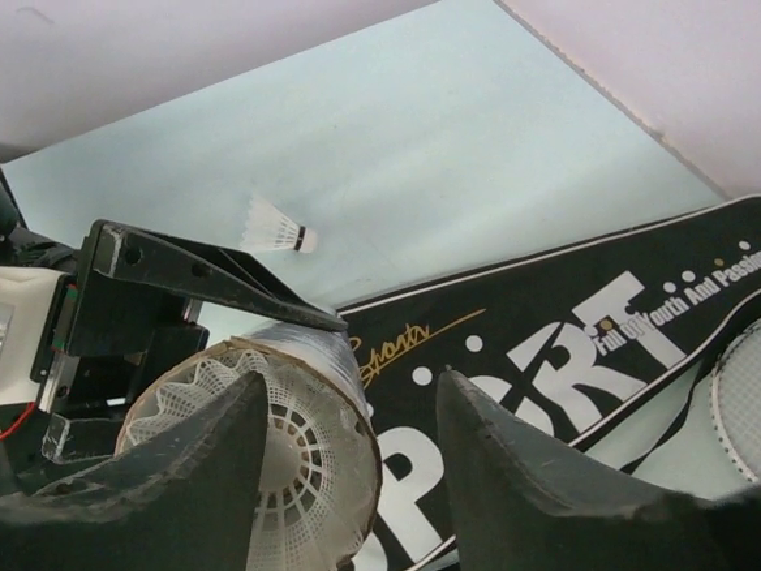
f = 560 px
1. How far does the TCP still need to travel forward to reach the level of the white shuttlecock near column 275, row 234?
That'd be 34.0 centimetres.
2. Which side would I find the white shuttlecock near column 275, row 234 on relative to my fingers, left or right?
For the white shuttlecock near column 275, row 234, it's left.
